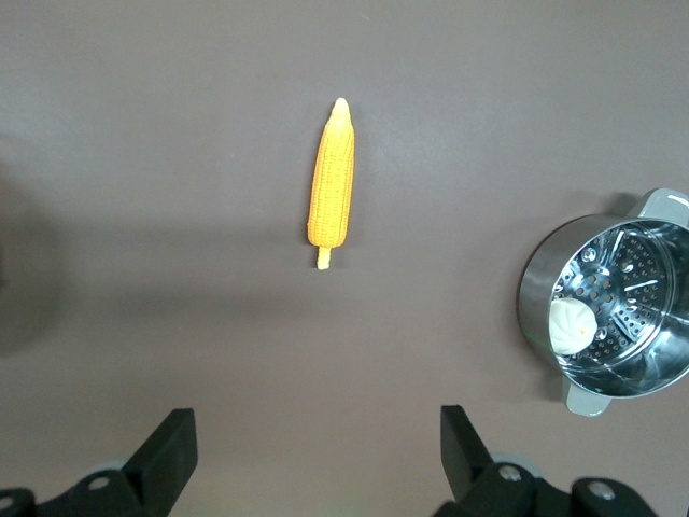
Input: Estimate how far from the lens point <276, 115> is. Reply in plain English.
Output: Estimated at 522 mm.
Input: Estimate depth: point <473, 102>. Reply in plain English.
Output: About 537 mm from the camera.
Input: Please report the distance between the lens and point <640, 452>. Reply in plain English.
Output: It's roughly 660 mm from the lens.
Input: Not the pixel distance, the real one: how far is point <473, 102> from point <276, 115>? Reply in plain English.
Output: Approximately 254 mm.
